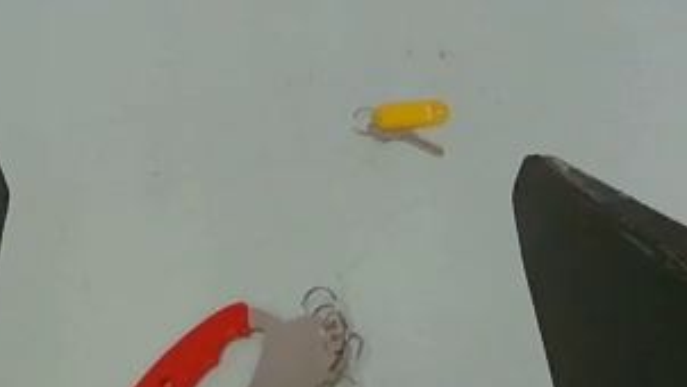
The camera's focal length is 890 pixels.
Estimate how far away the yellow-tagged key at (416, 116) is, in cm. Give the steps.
Real size ≈ 4.7 cm
Edge pixels: (371, 116), (449, 116)
Apparent size = 449 - 371 = 78 px
Depth = focal length · real size / apparent size = 890 · 4.7 / 78 = 53.6 cm
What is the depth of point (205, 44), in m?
0.661
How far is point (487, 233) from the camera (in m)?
0.480
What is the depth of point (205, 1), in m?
0.700
